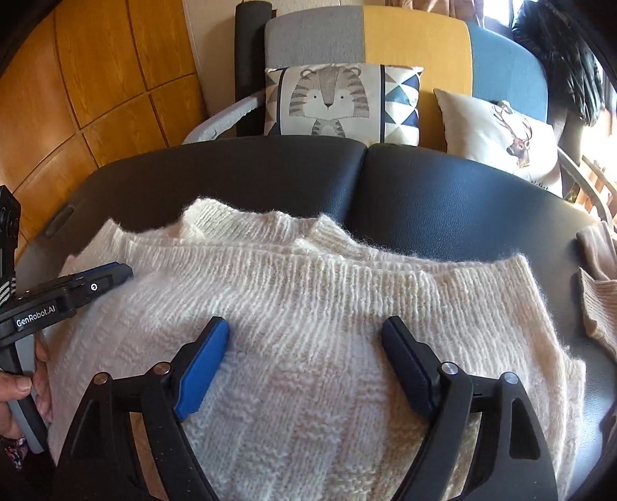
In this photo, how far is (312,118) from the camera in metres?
0.637

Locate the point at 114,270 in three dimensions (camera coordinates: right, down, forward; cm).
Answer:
(-15.0, 1.2, 14.2)

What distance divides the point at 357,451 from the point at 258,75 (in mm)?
1082

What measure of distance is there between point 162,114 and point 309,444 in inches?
50.14

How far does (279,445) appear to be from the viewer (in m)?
0.072

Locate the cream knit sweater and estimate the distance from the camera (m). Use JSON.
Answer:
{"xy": [309, 328], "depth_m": 0.114}

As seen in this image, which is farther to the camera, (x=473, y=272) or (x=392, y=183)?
(x=392, y=183)

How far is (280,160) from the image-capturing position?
0.976ft

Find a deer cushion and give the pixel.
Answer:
(501, 135)

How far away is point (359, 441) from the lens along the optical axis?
0.232 feet

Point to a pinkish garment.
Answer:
(598, 301)

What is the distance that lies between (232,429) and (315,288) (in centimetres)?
8.5

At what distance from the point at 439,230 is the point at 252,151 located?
28.2cm

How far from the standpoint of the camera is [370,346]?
0.339 ft

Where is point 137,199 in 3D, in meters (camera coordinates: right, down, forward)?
(-0.271, -0.090, 0.306)

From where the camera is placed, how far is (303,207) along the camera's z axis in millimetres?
230

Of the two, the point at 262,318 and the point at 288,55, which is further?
the point at 288,55

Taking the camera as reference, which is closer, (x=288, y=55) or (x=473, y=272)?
(x=473, y=272)

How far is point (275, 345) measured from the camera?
4.25 inches

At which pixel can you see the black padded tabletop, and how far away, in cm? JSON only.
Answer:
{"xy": [444, 193], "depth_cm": 23.0}

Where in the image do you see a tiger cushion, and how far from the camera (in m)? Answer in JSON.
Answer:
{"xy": [339, 100], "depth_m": 0.590}

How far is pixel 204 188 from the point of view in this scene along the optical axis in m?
0.277
